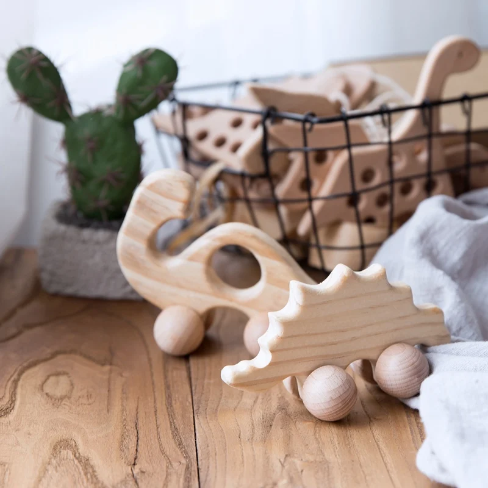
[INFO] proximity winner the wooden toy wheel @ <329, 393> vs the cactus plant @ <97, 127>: The wooden toy wheel.
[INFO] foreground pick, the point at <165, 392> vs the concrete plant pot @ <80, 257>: The point at <165, 392>.
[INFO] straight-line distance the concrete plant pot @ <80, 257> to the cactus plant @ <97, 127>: 95 millimetres.
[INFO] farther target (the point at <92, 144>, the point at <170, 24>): The point at <170, 24>.
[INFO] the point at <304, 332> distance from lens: 539 millimetres.
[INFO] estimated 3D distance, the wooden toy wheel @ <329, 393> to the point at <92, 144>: 264 millimetres.
